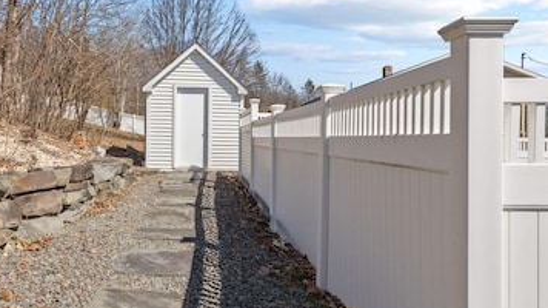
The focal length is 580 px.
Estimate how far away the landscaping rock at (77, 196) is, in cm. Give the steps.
Opposite edges: (64, 197), (94, 192)
Physical size ≈ 33.1 cm
Apparent size = sqrt((94 - 64)^2 + (197 - 192)^2) = 30 px
Depth = focal length * physical size / apparent size = 580 * 33.1 / 30 = 639.9 cm
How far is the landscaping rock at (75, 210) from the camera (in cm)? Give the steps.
Opposite edges: (59, 216), (92, 205)
Physical size ≈ 36.0 cm
Apparent size = sqrt((92 - 59)^2 + (216 - 205)^2) = 35 px
Depth = focal length * physical size / apparent size = 580 * 36.0 / 35 = 596.6 cm
